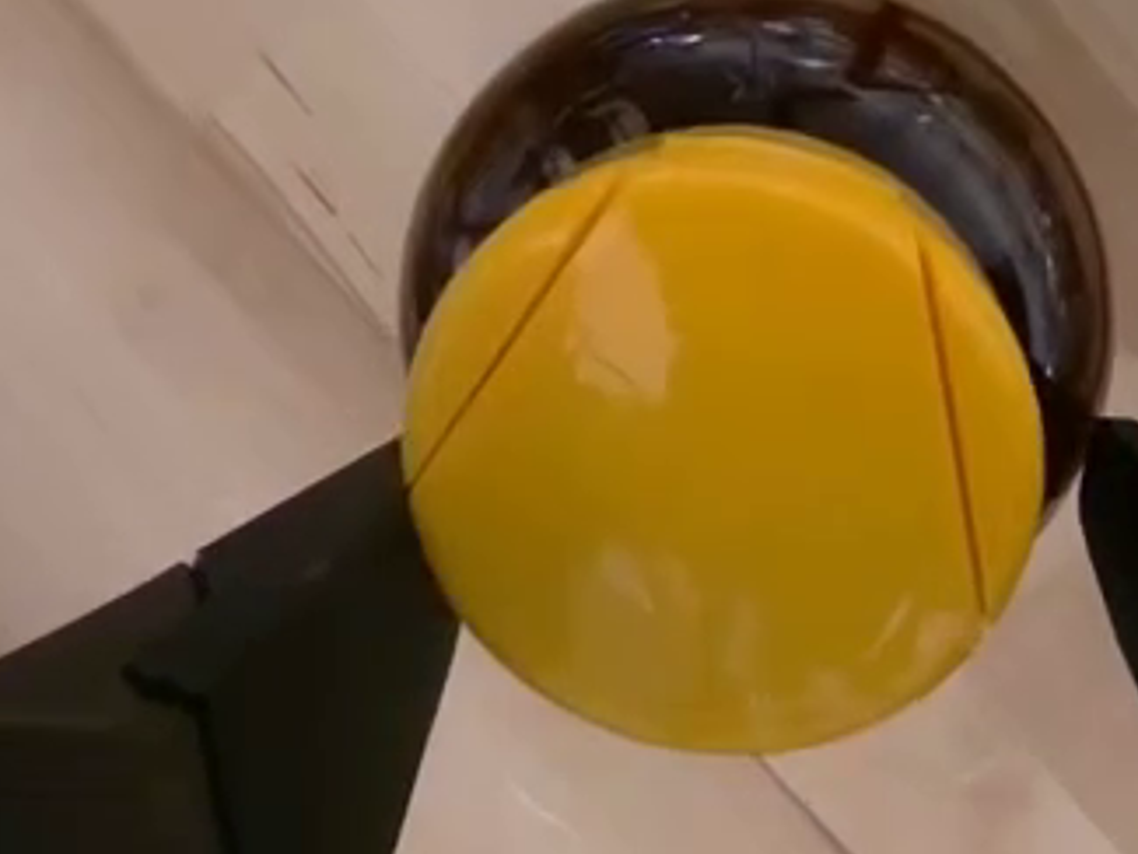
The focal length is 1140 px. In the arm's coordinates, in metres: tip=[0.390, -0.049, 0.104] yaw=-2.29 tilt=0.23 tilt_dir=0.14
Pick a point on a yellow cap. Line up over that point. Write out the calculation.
Yellow cap: at (730, 435)
Where the gripper would land: (797, 460)
Offset right in the picture ≈ -0.003 m
Offset up in the picture ≈ 0.014 m
Picture right, in the arm's axes = (cos(yaw), sin(yaw)) = (cos(-2.29), sin(-2.29)) = (-0.659, -0.752)
Picture up, in the arm's axes = (-sin(yaw), cos(yaw)) = (0.752, -0.659)
Move = offset right × picture right + offset up × picture up = -0.003 × (-0.659, -0.752) + 0.014 × (0.752, -0.659) = (0.013, -0.007) m
Goal = tip + move = (0.390, -0.049) + (0.013, -0.007) = (0.403, -0.056) m
Distance to move = √(0.013² + (-0.007)²) = 0.015 m
Lined up before moving (within 0.02 m)? 0.015 < 0.02, so yes
